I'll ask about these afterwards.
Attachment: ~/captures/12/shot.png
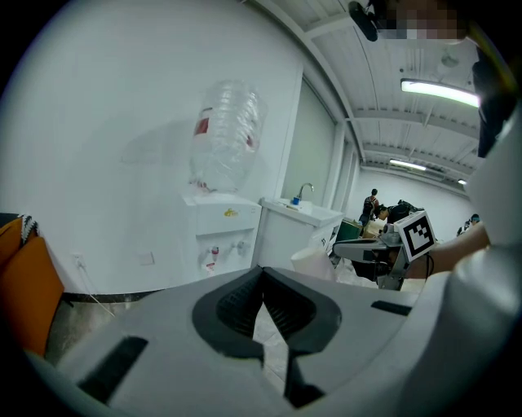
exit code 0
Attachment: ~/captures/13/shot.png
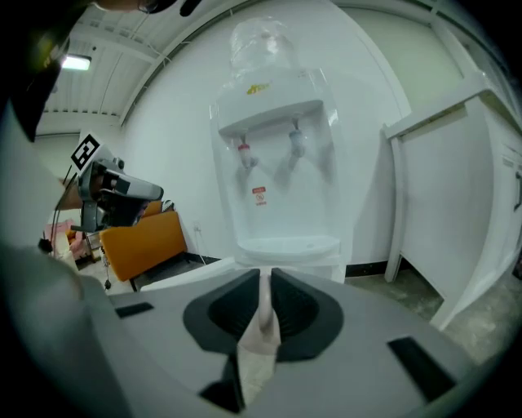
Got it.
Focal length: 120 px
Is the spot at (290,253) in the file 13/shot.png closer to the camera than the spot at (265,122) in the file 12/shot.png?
Yes.
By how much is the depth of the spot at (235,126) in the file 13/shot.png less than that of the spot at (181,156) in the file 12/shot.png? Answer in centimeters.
31.5 centimetres.
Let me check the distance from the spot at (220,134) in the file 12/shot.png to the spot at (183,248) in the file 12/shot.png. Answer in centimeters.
44.7 centimetres.
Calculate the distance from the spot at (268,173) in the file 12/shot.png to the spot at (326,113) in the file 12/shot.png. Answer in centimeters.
202.8 centimetres.
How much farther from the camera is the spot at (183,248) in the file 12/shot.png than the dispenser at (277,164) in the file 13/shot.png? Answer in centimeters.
14.8 centimetres.
